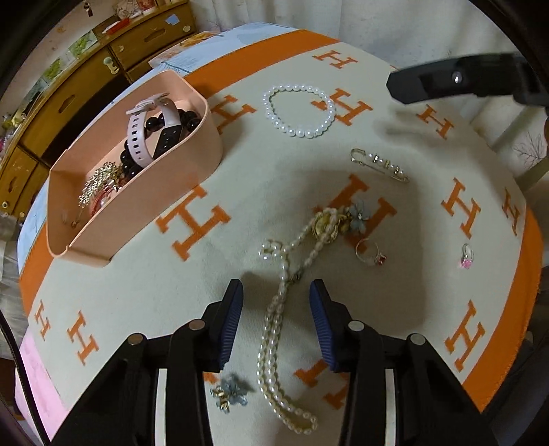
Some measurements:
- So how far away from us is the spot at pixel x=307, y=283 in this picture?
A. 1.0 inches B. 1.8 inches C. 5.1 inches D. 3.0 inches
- C. 5.1 inches
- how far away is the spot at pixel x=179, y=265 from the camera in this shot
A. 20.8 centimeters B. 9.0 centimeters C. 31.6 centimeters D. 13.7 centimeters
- D. 13.7 centimeters
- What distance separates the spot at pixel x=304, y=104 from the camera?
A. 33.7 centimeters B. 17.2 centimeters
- B. 17.2 centimeters
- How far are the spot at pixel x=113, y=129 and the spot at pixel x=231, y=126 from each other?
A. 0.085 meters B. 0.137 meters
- B. 0.137 meters
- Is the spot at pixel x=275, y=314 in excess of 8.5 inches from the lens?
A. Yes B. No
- B. No
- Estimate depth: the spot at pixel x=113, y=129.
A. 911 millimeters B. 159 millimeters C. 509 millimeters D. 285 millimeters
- B. 159 millimeters
